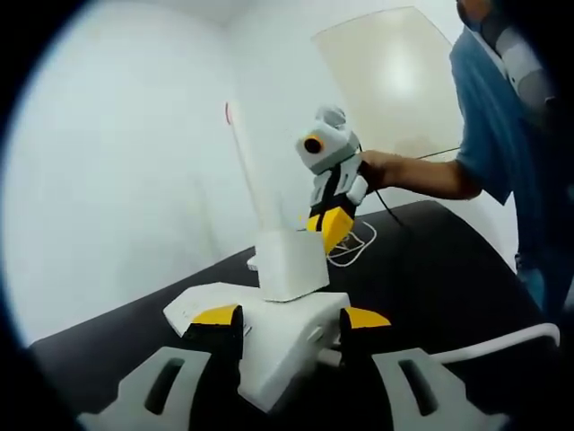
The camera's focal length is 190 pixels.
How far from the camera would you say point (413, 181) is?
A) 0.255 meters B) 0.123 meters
A
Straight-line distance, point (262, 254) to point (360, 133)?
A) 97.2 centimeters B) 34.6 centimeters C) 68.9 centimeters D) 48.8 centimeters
C
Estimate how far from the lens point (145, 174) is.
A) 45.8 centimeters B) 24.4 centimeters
A
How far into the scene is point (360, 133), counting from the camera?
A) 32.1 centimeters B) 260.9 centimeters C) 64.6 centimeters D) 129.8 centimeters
C
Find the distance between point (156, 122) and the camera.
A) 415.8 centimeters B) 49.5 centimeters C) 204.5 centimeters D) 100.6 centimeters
B
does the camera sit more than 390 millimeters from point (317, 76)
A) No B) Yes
B
